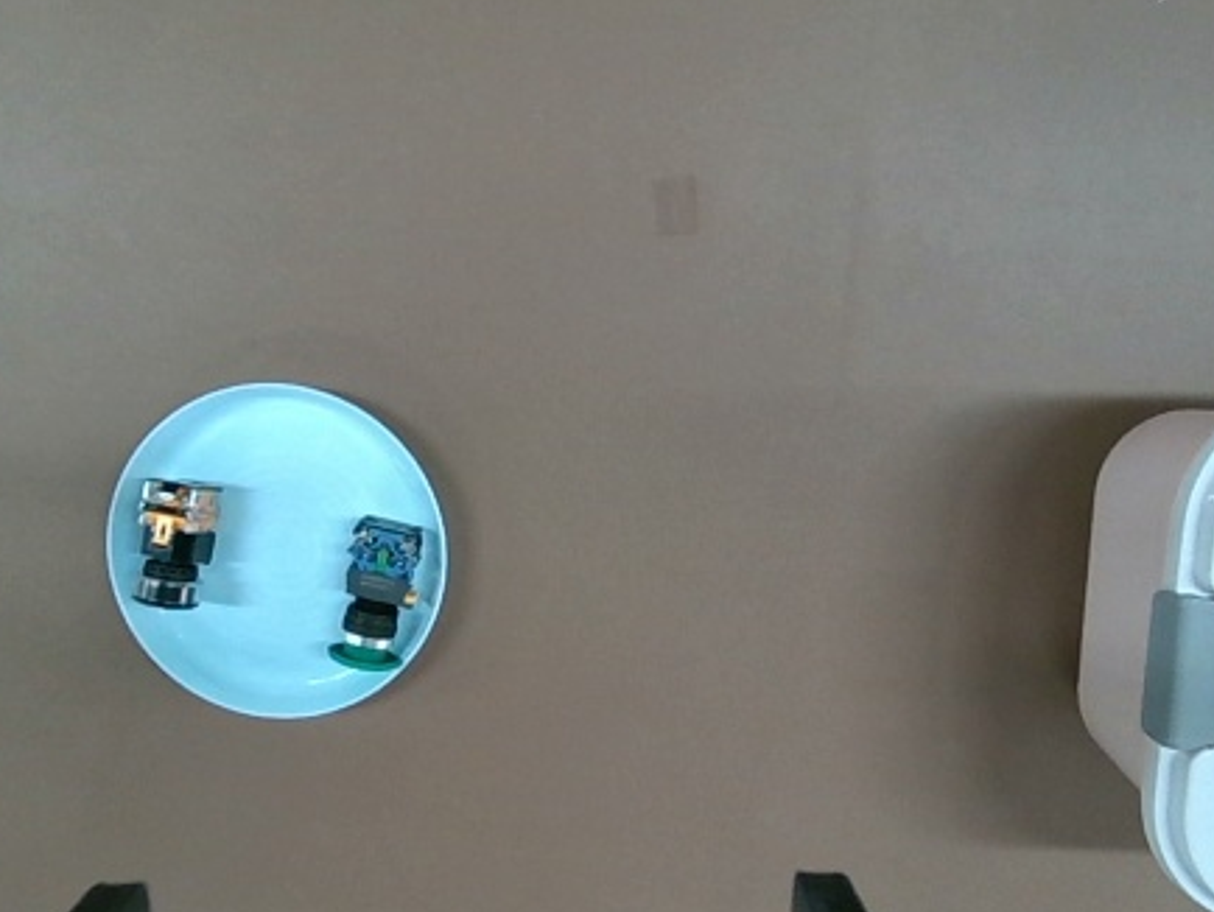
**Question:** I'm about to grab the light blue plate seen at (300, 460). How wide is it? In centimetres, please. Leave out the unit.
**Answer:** 18.4

